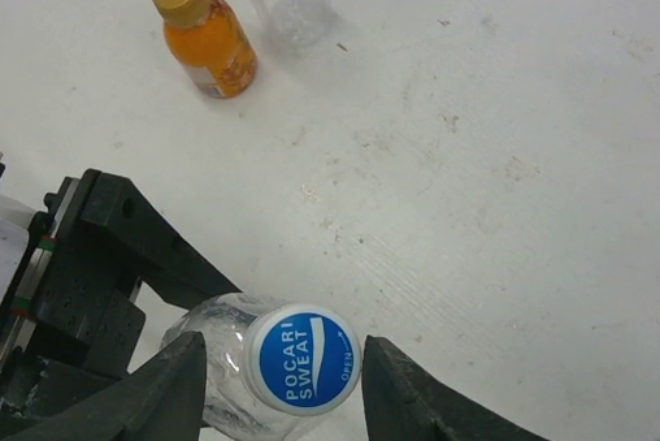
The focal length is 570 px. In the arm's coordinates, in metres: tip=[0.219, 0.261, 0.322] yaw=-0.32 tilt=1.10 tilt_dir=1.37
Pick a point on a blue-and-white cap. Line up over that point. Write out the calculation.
Blue-and-white cap: pixel (303, 346)
Going straight down, the gripper lands at: (282, 342)
Error right in the image ≈ 0.007 m
Error up in the image ≈ -0.001 m
Image right, in the arm's axes = (cos(yaw), sin(yaw)) = (cos(-0.32), sin(-0.32)) = (0.949, -0.315)
Image up, in the arm's axes = (-sin(yaw), cos(yaw)) = (0.315, 0.949)
Move = error right · image right + error up · image up = 0.007 · (0.949, -0.315) + (-0.001) · (0.315, 0.949) = (0.006, -0.003) m
New position = tip + move = (0.219, 0.261) + (0.006, -0.003) = (0.225, 0.258) m
Length of the move = √(0.006² + (-0.003)²) = 0.007 m
Lined up already (within 0.02 m)? 0.007 < 0.02, so yes
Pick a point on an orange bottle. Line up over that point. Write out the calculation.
Orange bottle: pixel (203, 34)
Going straight down, the gripper lands at: (282, 342)
Error right in the image ≈ -0.122 m
Error up in the image ≈ 0.270 m
Image right, in the arm's axes = (cos(yaw), sin(yaw)) = (cos(-0.32), sin(-0.32)) = (0.949, -0.315)
Image up, in the arm's axes = (-sin(yaw), cos(yaw)) = (0.315, 0.949)
Move = error right · image right + error up · image up = -0.122 · (0.949, -0.315) + 0.270 · (0.315, 0.949) = (-0.031, 0.295) m
New position = tip + move = (0.219, 0.261) + (-0.031, 0.295) = (0.188, 0.556) m
Length of the move = √((-0.031)² + 0.295²) = 0.297 m
Lined up already (within 0.02 m)? 0.297 ≥ 0.02, so no
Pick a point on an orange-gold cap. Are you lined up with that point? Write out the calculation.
Orange-gold cap: pixel (181, 0)
Going straight down, the gripper lands at: (282, 342)
Error right in the image ≈ -0.128 m
Error up in the image ≈ 0.277 m
Image right, in the arm's axes = (cos(yaw), sin(yaw)) = (cos(-0.32), sin(-0.32)) = (0.949, -0.315)
Image up, in the arm's axes = (-sin(yaw), cos(yaw)) = (0.315, 0.949)
Move = error right · image right + error up · image up = -0.128 · (0.949, -0.315) + 0.277 · (0.315, 0.949) = (-0.034, 0.303) m
New position = tip + move = (0.219, 0.261) + (-0.034, 0.303) = (0.185, 0.564) m
Length of the move = √((-0.034)² + 0.303²) = 0.305 m
Lined up (within 0.02 m)? 0.305 ≥ 0.02, so no
